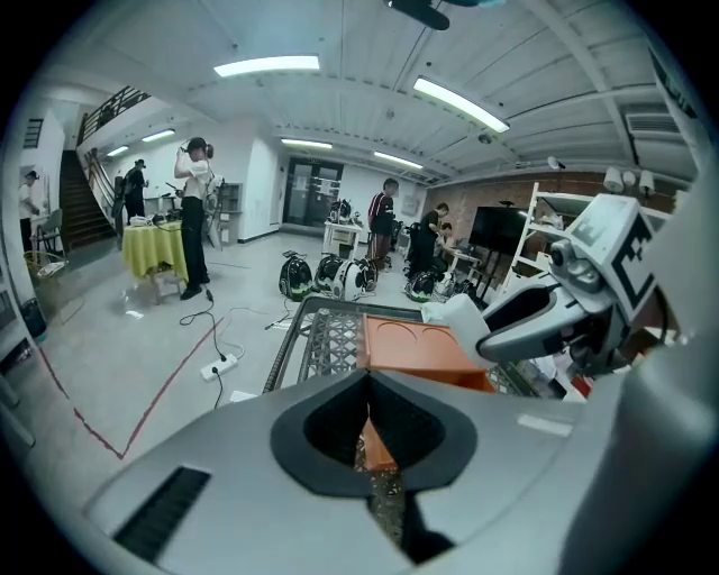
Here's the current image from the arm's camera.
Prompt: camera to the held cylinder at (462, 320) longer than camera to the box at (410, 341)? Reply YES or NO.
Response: NO.

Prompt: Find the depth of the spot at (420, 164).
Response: 345 cm.

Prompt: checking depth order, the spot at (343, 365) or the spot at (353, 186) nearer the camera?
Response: The spot at (343, 365) is closer.

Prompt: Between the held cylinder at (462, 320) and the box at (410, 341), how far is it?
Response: Just about 19 cm.

